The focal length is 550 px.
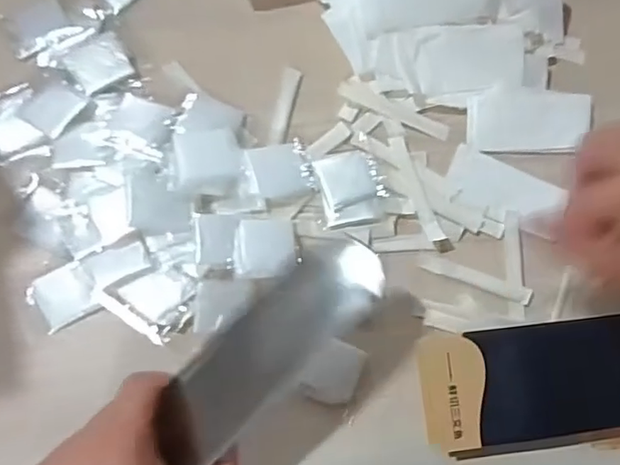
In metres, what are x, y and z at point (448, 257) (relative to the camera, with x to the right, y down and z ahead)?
(0.108, 0.019, 0.415)

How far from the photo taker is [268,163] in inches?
17.21

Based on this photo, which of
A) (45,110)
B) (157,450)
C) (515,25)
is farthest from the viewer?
(45,110)

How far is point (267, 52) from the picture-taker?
1.537 ft

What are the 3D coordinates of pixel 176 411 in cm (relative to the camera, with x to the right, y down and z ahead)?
(-7.8, 11.0, 34.8)

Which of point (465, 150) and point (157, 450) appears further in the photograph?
point (465, 150)

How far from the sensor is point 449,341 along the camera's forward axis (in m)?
0.370

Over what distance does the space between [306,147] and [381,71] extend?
81mm

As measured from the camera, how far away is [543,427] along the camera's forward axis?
1.190ft

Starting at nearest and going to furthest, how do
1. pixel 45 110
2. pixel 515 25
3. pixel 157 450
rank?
pixel 157 450
pixel 515 25
pixel 45 110

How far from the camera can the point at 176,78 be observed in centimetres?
46.5

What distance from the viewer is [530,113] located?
0.431 m

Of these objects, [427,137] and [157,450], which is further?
[427,137]

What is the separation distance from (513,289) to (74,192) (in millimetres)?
323

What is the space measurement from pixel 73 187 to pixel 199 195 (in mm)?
85

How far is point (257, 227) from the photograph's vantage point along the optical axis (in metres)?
0.417

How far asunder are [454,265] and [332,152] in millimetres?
127

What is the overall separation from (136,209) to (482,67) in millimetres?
275

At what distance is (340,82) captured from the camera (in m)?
0.452

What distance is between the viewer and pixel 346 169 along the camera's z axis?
1.420ft

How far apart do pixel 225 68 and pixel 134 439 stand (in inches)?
11.10

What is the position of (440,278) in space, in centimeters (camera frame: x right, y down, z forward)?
(10.0, 3.5, 40.9)
